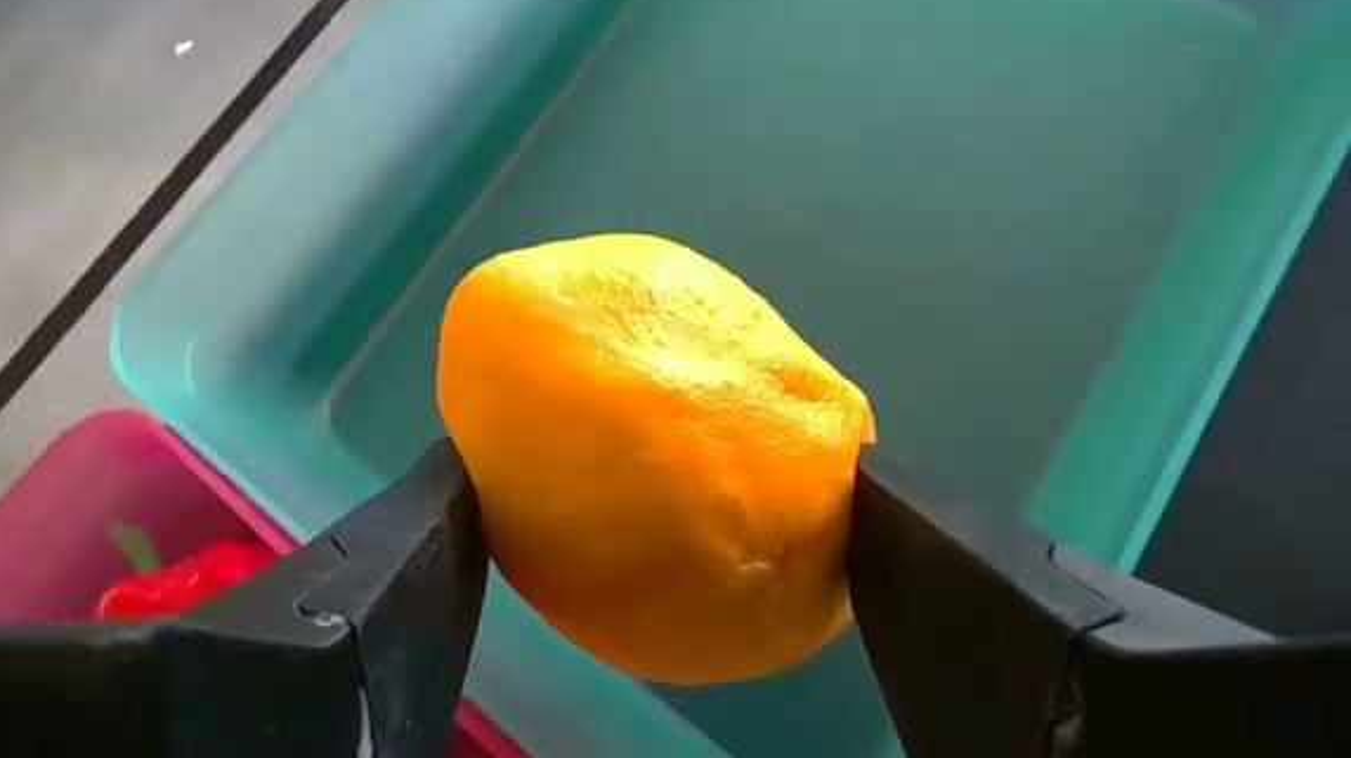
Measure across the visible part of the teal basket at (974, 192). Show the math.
Real size ≈ 24.4 cm
Opposite edges: (211, 202), (1297, 242)
Apparent size = √((1297 - 211)² + (242 - 202)²) = 1087 px
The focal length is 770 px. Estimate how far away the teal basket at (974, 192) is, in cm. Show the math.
Distance from the camera = focal length × real size / apparent size = 770 × 24.4 / 1087 = 17.3 cm
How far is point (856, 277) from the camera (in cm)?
19.0
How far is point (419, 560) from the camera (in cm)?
7.1
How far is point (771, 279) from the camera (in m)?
0.195
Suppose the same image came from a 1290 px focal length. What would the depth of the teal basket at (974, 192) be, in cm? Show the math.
Distance from the camera = focal length × real size / apparent size = 1290 × 24.4 / 1087 = 29.0 cm
